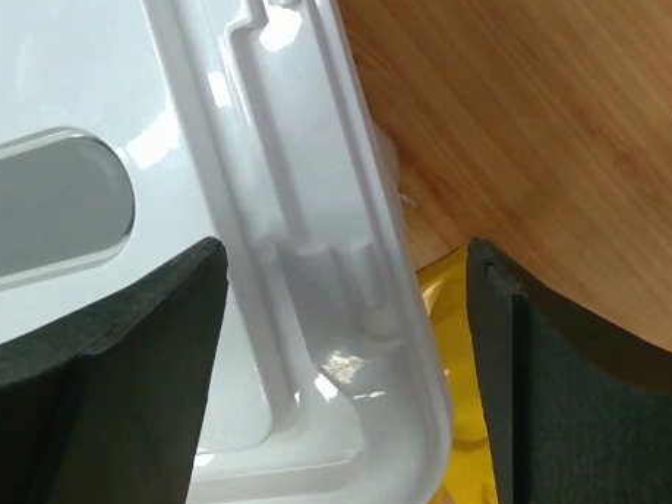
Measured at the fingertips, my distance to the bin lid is 3.2 in.
